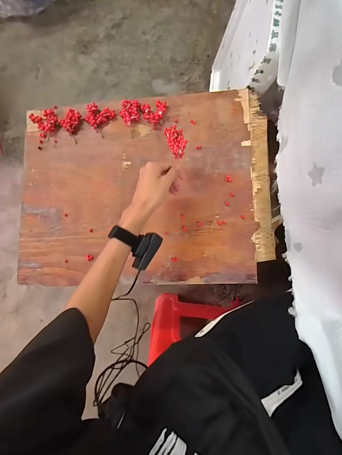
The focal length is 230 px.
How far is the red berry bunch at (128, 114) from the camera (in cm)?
56.6
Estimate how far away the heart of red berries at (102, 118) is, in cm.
57.3
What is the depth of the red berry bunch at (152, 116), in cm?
55.9
